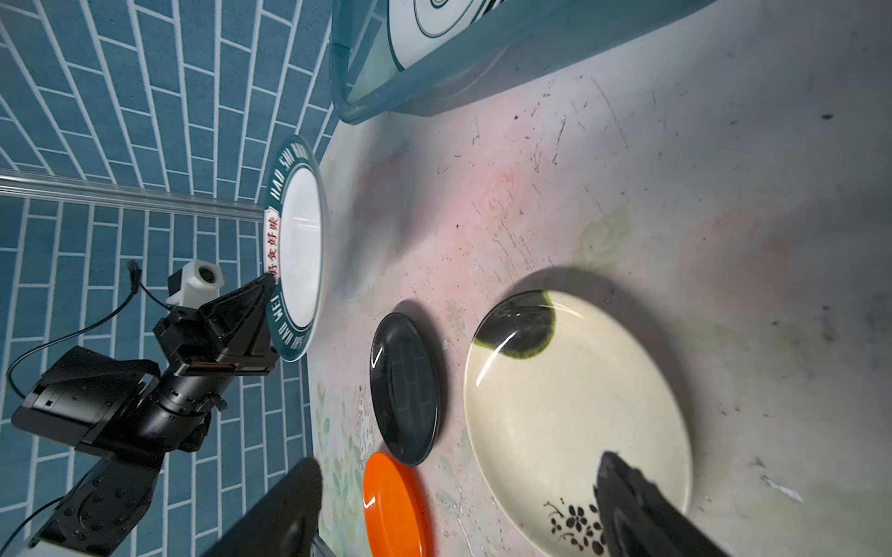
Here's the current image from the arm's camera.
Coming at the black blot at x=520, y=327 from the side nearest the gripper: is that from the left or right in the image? left
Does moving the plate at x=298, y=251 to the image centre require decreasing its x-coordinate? no
